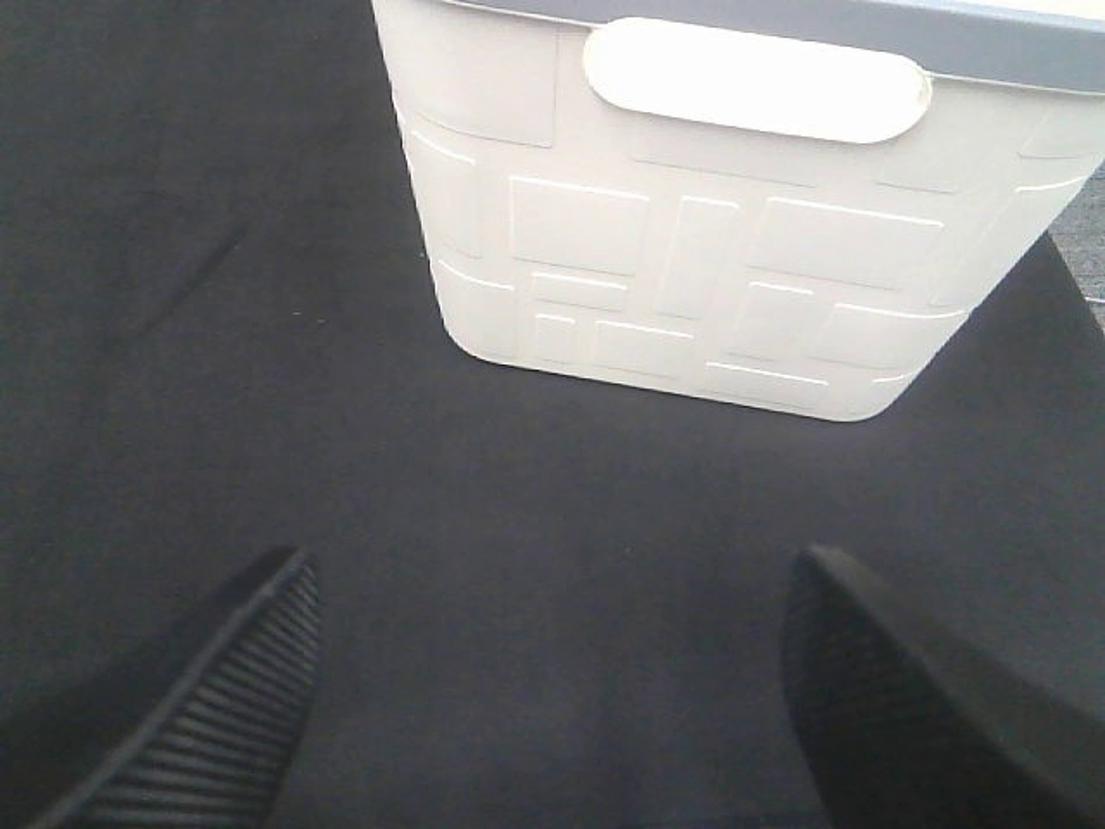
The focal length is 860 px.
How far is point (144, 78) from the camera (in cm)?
49.9
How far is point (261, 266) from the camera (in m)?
0.424
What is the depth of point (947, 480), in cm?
37.2
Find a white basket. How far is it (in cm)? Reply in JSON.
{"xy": [689, 277], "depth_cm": 31.3}
